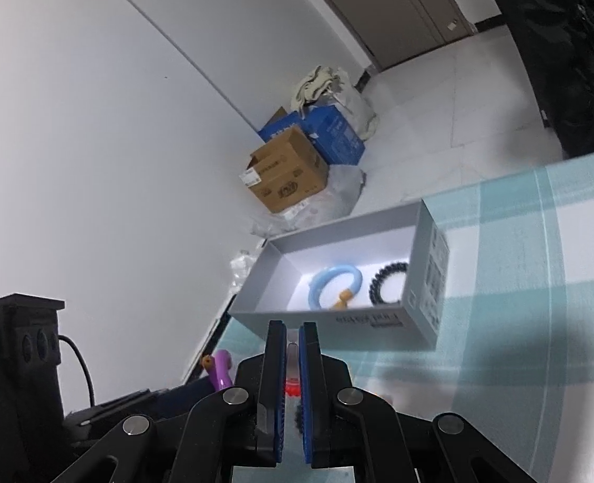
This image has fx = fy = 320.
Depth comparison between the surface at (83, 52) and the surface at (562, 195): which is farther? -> That would be the surface at (83, 52).
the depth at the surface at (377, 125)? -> Close to 158.9 centimetres.
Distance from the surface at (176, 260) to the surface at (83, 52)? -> That's roughly 87.6 centimetres.
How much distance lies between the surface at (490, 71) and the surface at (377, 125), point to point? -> About 68.0 centimetres.
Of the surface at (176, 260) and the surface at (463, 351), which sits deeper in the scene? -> The surface at (176, 260) is further away.
